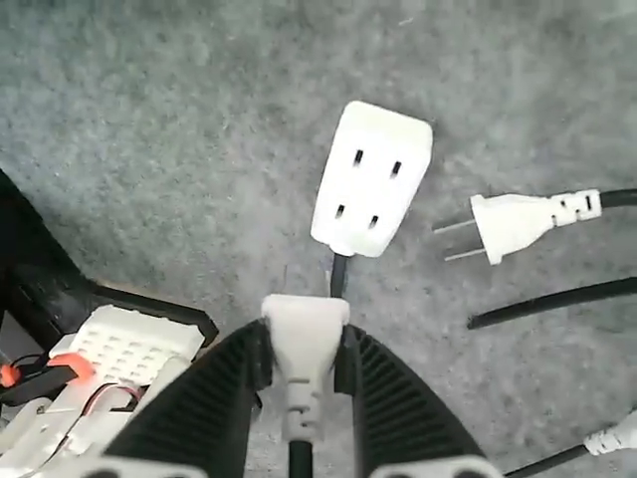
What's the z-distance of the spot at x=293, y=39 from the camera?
Maybe 0.154 m.
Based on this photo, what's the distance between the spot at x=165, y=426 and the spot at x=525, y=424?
That's roughly 0.231 m.
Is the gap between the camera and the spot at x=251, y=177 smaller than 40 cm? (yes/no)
yes
